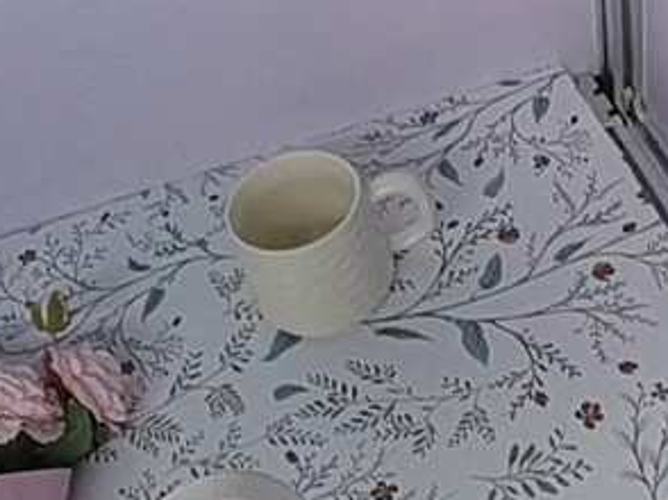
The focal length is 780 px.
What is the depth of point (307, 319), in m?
0.498
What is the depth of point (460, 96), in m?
0.638
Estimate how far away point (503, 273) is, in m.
0.499
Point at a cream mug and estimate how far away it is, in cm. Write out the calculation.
Position in the image: (321, 292)
Edge pixels: (246, 269), (429, 195)
Size in the image = √((429 - 246)² + (269 - 195)²) = 197 px
True size ≈ 12.7 cm
Depth = focal length · true size / size in the image = 780 · 12.7 / 197 = 50.3 cm
